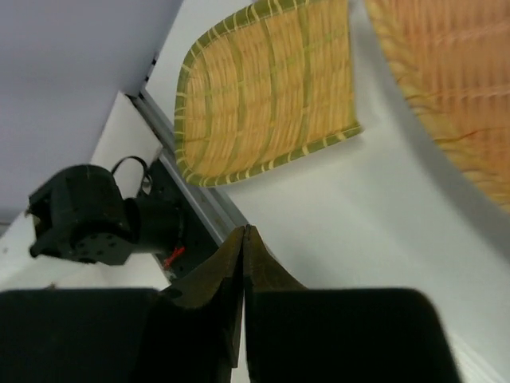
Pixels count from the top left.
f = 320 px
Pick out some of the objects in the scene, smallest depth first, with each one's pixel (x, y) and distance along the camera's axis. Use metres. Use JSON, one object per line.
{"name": "orange woven basket", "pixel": [449, 60], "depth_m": 0.190}
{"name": "yellow woven placemat", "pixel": [268, 86], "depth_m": 0.299}

